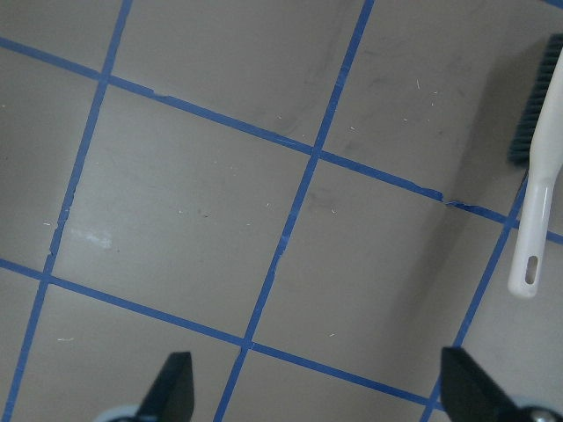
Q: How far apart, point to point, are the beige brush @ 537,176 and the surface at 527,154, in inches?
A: About 2.3 inches.
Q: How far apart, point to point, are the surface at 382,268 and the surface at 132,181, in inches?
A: About 11.9 inches.
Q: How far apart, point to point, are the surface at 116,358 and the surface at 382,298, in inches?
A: About 12.7 inches.
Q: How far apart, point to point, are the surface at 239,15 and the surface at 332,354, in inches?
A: About 15.7 inches.
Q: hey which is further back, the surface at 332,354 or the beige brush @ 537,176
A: The surface at 332,354.
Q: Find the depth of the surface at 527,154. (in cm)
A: About 45.0 centimeters.
